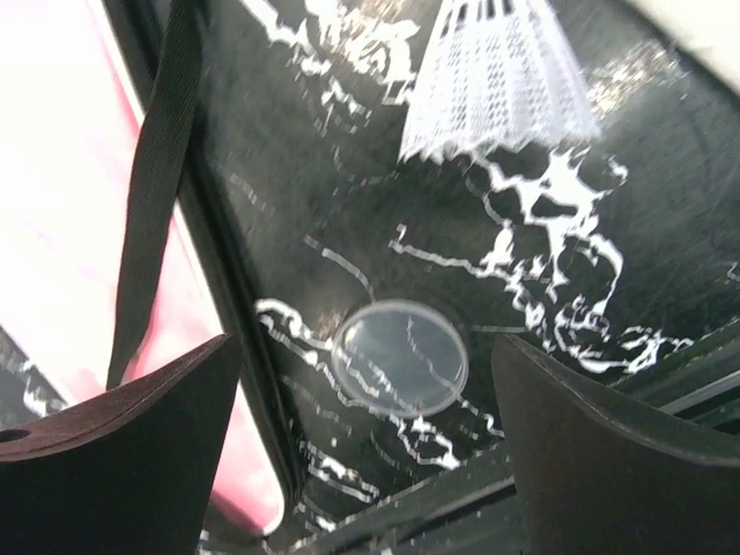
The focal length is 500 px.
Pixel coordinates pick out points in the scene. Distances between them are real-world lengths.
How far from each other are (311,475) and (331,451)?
0.089ft

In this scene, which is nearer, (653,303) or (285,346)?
(653,303)

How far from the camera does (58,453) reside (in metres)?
0.065

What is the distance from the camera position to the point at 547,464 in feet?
0.341

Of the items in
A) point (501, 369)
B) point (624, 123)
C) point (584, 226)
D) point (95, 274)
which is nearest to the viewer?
point (501, 369)

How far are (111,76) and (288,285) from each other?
11.3cm

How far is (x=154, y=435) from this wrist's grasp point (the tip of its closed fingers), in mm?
69

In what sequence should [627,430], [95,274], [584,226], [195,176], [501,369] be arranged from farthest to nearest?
[95,274] > [195,176] > [584,226] > [501,369] > [627,430]

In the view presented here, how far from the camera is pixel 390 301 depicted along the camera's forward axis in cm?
23.5

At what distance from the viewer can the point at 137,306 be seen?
249mm

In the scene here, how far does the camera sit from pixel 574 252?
0.206 m

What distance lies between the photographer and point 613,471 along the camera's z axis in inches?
2.99

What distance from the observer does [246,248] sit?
0.236m

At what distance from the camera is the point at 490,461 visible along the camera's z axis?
0.270 m

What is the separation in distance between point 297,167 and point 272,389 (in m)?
0.121

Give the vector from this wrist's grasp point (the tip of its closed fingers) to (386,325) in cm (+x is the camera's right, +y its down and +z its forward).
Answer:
(0.9, 0.2, 9.2)

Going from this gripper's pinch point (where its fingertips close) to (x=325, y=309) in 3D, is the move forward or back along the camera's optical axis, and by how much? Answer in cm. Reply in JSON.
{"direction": "forward", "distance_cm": 9.5}

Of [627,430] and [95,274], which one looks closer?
[627,430]

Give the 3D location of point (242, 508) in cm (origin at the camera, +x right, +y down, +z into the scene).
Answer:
(-7.6, 13.7, 29.5)

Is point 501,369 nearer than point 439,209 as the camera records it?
Yes

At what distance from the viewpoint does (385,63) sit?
0.187m

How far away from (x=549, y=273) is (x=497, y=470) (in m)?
0.123

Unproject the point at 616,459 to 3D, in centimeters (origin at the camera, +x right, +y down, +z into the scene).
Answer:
(3.8, 2.8, 7.6)

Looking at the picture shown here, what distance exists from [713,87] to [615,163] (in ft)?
0.125

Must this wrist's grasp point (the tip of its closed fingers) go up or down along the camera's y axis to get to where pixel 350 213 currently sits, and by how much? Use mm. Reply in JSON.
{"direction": "up", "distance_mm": 49}

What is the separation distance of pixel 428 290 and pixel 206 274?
4.02 inches

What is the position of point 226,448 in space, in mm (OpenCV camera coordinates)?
(-81, 96, 278)
